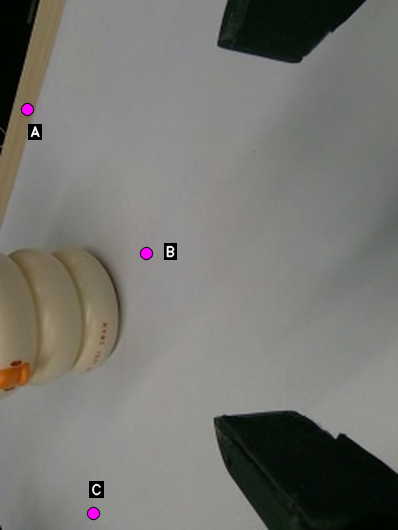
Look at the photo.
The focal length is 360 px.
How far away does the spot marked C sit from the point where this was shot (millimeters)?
330 millimetres, roughly.
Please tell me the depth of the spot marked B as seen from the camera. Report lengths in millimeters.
It's 259 millimetres away.
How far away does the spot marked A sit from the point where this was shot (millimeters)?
408 millimetres or so.
